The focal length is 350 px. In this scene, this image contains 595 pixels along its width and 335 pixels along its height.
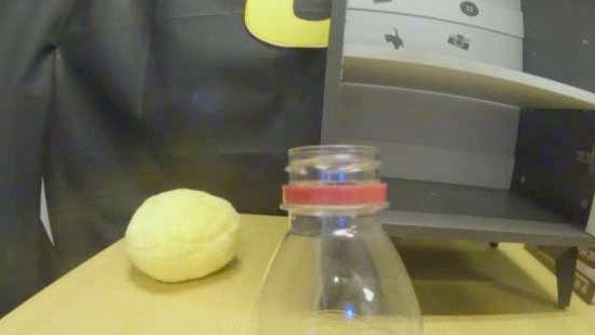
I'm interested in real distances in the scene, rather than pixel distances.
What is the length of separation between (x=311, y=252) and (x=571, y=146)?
493mm

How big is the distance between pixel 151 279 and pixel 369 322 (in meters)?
0.44

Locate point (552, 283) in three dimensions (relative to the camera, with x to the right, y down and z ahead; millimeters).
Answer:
(419, 198, 427)

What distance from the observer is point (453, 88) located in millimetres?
478

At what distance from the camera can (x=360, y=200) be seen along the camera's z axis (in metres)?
0.10

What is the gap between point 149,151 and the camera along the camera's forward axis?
76.8cm

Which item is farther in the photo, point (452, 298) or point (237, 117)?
point (237, 117)

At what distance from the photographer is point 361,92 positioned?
0.59m

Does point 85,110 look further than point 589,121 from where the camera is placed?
Yes

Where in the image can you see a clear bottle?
(337,322)

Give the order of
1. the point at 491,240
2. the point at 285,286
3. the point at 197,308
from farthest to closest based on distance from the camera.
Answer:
the point at 197,308, the point at 491,240, the point at 285,286

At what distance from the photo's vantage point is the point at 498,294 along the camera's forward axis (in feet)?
1.33

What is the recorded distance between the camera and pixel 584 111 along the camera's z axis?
1.183 ft

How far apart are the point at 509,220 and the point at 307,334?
1.232 feet

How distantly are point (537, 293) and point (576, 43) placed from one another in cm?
45.7

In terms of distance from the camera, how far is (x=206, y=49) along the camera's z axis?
74.3 centimetres

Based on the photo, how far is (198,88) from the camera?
0.75 metres

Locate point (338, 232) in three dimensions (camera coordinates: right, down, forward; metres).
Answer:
(0.013, 0.023, 0.104)

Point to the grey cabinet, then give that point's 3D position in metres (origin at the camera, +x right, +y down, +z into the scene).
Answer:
[456,67], at (0.164, -0.129, 0.332)
